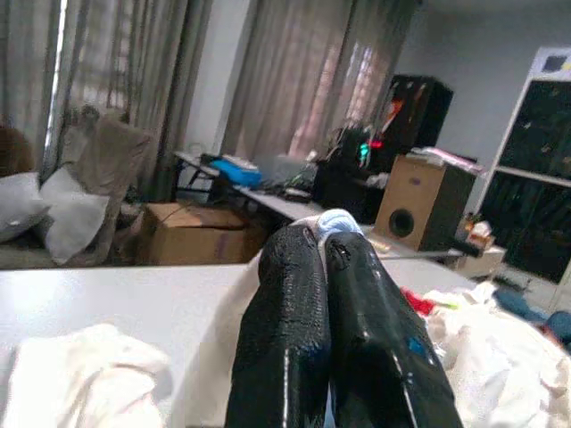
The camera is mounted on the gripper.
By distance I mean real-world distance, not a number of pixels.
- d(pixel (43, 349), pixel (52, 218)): 85.9 cm
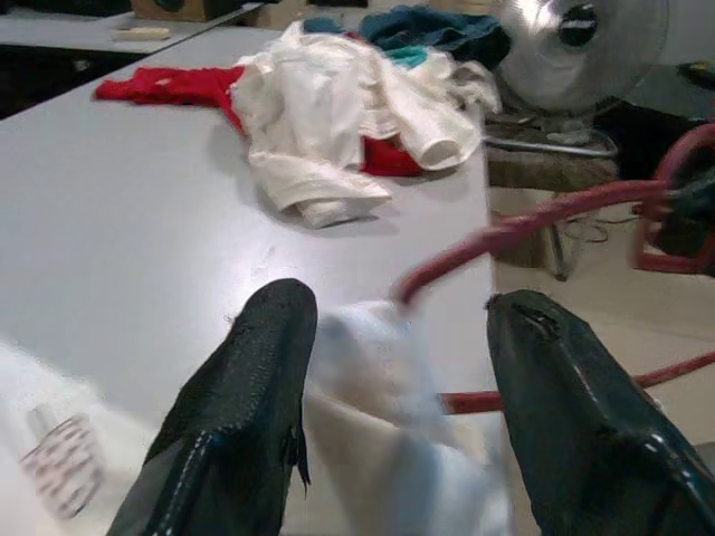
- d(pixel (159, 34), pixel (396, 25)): 60.6 cm
